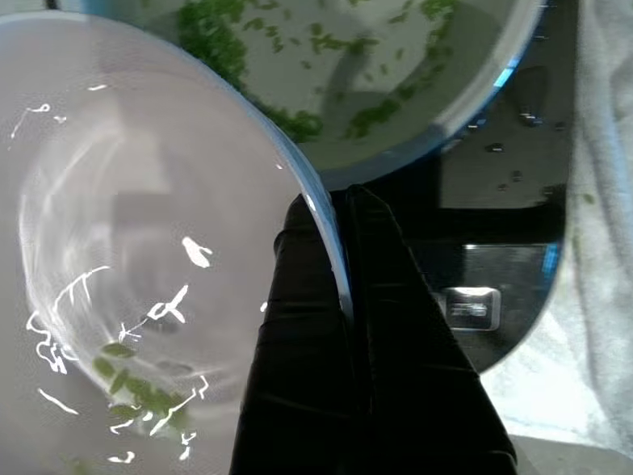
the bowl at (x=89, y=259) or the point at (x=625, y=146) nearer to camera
bowl at (x=89, y=259)
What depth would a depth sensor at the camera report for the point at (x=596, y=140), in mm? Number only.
353
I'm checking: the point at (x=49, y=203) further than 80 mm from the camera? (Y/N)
Y
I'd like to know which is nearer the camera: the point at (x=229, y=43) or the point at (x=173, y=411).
point at (x=173, y=411)
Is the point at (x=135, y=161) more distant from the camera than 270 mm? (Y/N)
N
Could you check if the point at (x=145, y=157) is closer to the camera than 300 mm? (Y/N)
Y
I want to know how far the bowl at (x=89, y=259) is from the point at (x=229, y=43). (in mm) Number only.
218
